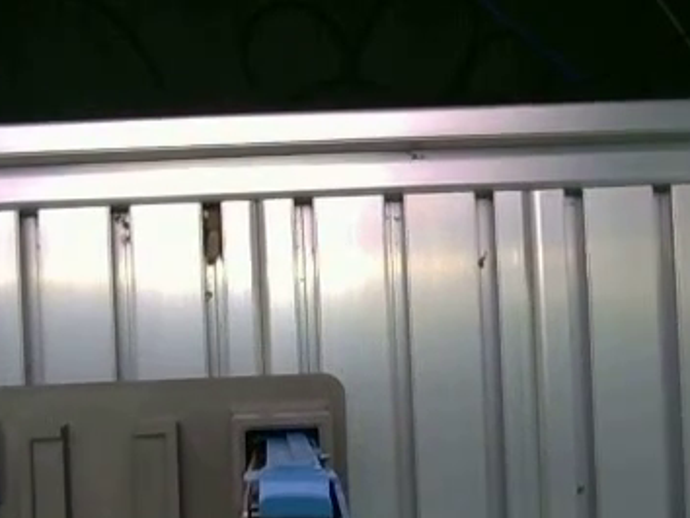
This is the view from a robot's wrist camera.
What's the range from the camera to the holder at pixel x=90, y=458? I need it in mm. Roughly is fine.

The camera is 311 millimetres from the holder at pixel x=90, y=458.

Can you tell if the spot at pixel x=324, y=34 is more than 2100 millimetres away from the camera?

No.

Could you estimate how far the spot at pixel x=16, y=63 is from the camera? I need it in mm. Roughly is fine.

Estimated at 1158 millimetres.

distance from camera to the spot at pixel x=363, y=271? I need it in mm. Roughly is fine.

344 millimetres from the camera.

